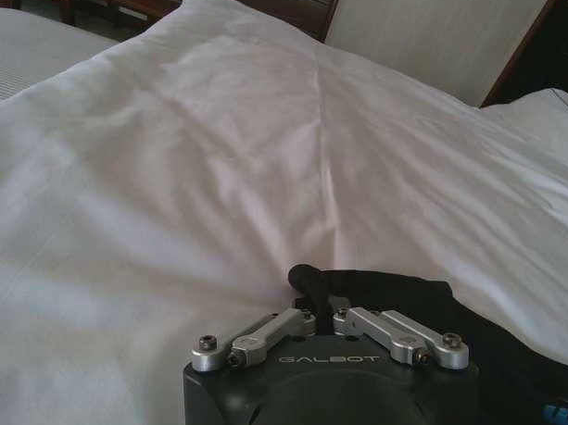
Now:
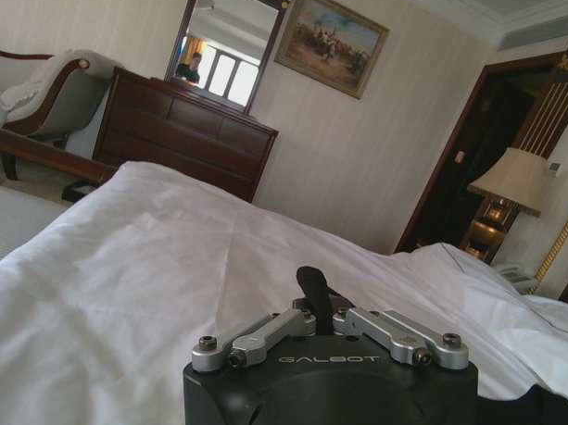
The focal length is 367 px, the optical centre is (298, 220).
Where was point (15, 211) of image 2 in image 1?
[85, 37]
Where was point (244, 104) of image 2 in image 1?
out of view
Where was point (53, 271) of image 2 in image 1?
[140, 61]
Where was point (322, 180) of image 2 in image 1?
[397, 32]
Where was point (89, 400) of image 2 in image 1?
[206, 161]
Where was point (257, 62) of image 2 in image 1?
out of view
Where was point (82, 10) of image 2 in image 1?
out of view
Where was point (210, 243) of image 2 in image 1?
[296, 59]
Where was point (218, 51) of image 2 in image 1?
out of view
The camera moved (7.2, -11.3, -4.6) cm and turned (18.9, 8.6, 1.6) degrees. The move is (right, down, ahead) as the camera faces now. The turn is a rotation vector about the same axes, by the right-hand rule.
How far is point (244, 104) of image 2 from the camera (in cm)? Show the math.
Match in image 1: out of view, so can't triangulate
Depth by eye ~ 298.9 cm
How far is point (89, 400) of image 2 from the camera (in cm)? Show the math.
Match in image 1: (206, 161)
Lens distortion: small
Corrected for the turn = (206, 161) rotated by (-18.9, -8.6, -1.6) degrees = (144, 287)
Shift in y = 287 - 400 = -113 px
Pixels from centre = 287 - 220 = 67 px
Depth = (focal length * move down - pixels from centre * move ahead) / shift = (367 * (-11.3) - 67 * (-4.6)) / (-113) = (-4147.1 - (-308.2)) / (-113) = -3838.9 / (-113) = 34.0 cm
